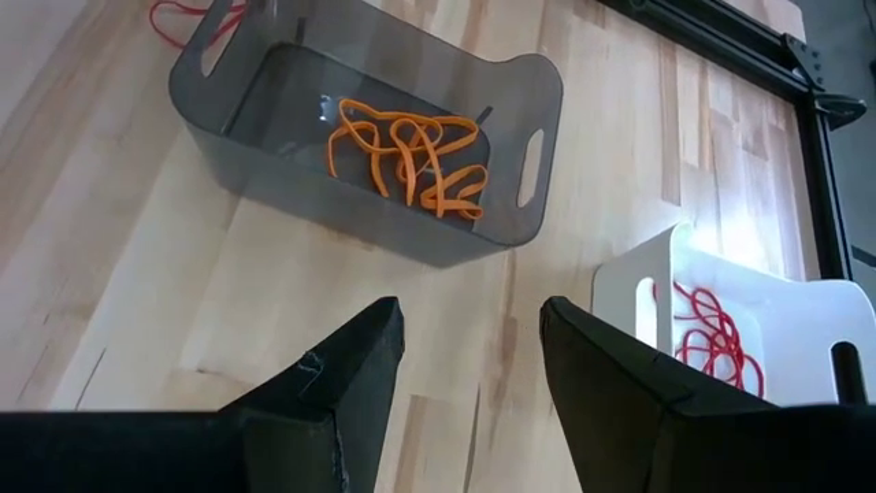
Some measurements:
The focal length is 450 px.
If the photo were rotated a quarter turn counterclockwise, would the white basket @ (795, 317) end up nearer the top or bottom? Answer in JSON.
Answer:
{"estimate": "top"}
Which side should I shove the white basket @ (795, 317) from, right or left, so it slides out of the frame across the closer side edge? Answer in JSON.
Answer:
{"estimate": "left"}
